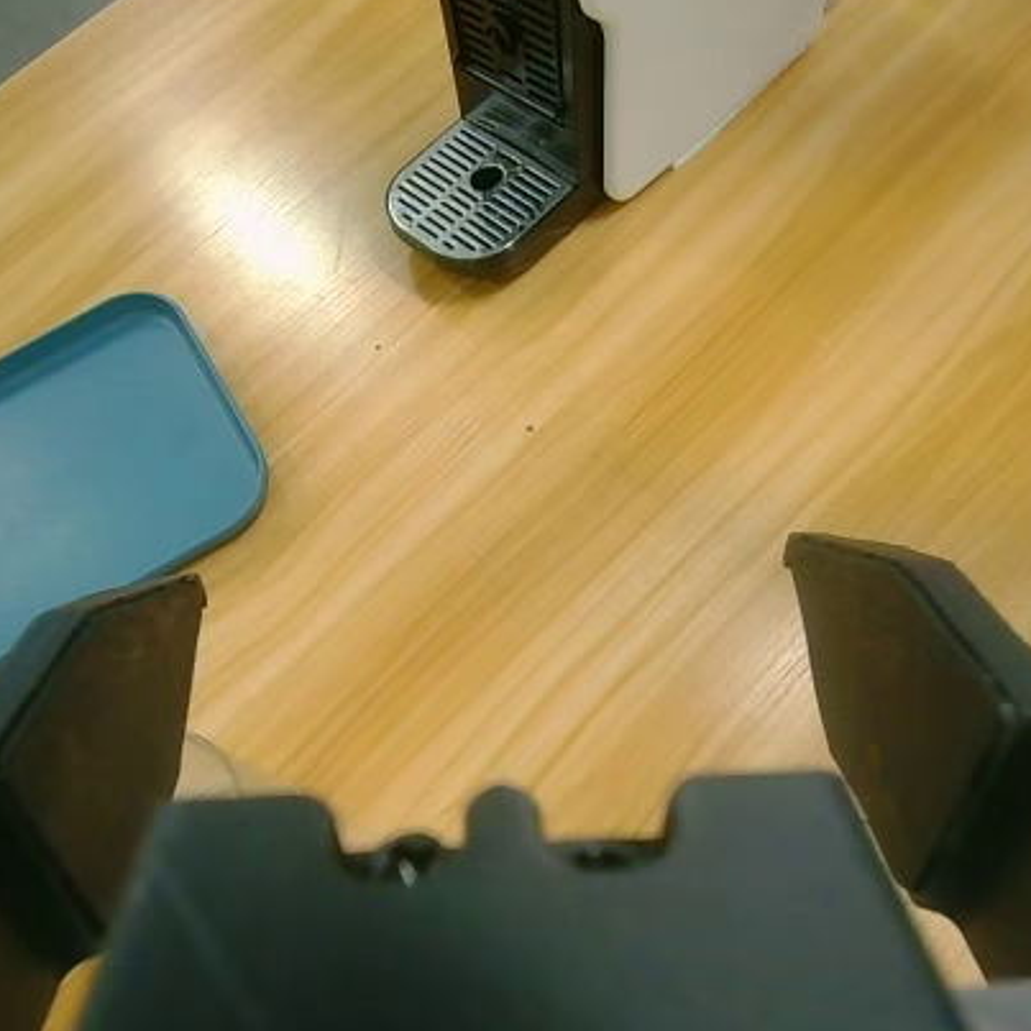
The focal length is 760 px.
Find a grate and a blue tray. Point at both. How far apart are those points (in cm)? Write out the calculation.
Grate: at (472, 195), depth ~ 39.1 cm
Blue tray: at (90, 459), depth ~ 40.0 cm
Offset across the image ~ 24.2 cm
Depth offset = 40.0 - 39.1 = 0.9 cm
Total distance = sqrt(offset across the image**2 + depth offset**2) = sqrt(24.2**2 + 0.9**2) = 24.2 cm
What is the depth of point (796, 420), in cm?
35.8
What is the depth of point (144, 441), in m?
0.400
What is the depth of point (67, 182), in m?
0.472
